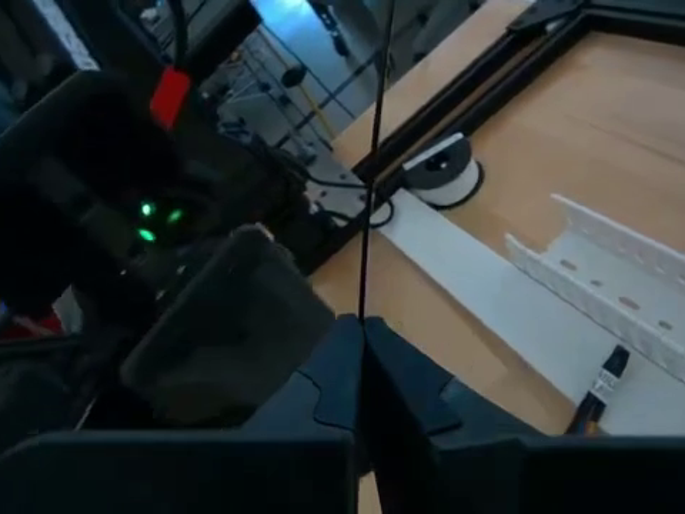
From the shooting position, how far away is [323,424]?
6.1cm

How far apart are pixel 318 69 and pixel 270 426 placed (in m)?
2.728

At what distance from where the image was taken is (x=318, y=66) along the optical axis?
101.50 inches

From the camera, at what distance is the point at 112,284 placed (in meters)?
0.139

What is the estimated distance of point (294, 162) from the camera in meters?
0.453

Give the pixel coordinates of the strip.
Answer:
(361, 303)

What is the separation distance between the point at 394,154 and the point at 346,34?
216.4cm

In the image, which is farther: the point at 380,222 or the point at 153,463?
the point at 380,222

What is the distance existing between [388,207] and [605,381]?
265mm

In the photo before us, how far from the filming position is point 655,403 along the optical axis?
0.899ft

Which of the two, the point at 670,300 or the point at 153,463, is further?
the point at 670,300

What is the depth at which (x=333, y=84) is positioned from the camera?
2.399 meters

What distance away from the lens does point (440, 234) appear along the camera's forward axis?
431 mm

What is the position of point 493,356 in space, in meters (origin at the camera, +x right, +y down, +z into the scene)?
(0.111, 0.074, 0.351)

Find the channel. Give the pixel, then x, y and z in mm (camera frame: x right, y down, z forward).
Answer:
[655, 291], at (201, 22, 308)

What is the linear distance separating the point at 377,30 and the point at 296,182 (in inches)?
79.74

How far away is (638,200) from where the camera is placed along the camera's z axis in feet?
1.168

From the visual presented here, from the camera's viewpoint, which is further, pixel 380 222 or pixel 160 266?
pixel 380 222

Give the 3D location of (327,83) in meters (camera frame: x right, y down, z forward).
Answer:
(-0.083, -0.911, 2.446)
